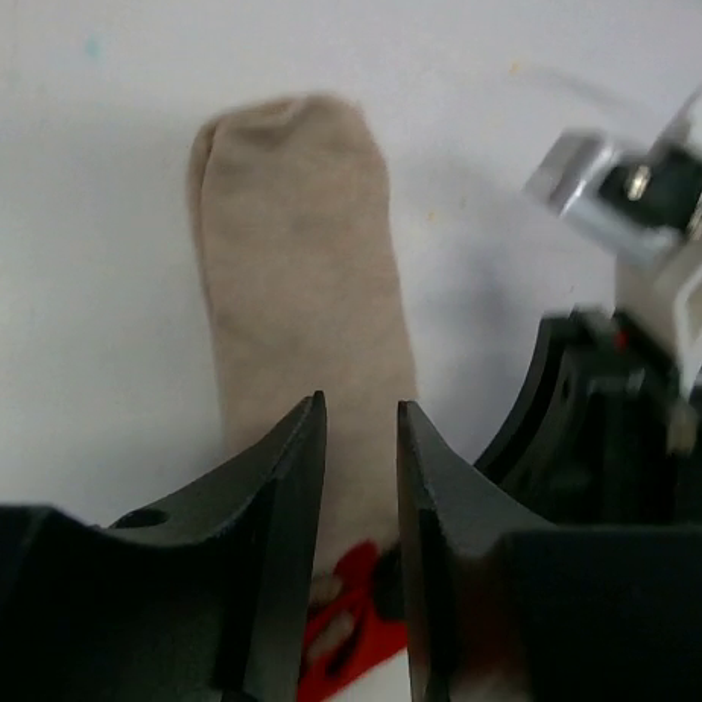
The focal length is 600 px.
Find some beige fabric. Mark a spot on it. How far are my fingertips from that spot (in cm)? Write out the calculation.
Where the fingertips would meet: pixel (360, 412), depth: about 14.9 cm
Beige fabric: pixel (289, 184), depth: about 23.1 cm
Ahead = object depth - fingertip depth = 23.1 - 14.9 = 8.2 cm
Right of the fingertips: about -3.1 cm
Down from the fingertips: about -7.9 cm
Straight-line distance = sqrt(ahead^2 + right^2 + down^2) = sqrt(8.2^2 + (-3.1)^2 + (-7.9)^2) = 11.8 cm
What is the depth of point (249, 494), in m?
0.085
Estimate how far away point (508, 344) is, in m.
0.289
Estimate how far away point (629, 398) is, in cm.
16.3
